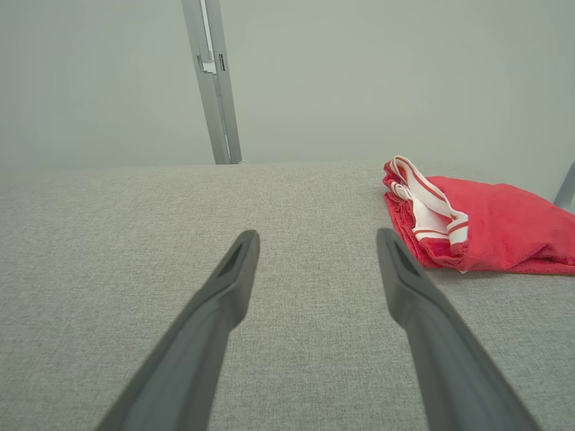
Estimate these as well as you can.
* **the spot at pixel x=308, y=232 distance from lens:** 12.0 inches
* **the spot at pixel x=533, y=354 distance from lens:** 7.5 inches
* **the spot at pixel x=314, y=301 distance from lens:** 9.2 inches
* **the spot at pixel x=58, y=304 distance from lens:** 9.5 inches
